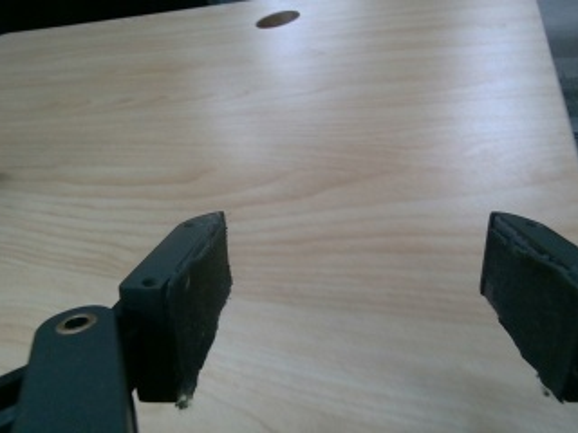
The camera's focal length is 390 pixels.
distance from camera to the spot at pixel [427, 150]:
21 centimeters
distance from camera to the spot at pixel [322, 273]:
17 centimeters
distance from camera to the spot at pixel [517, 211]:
17 centimeters
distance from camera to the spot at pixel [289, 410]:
13 centimeters
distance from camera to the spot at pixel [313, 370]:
14 centimeters
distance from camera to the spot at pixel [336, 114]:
26 centimeters
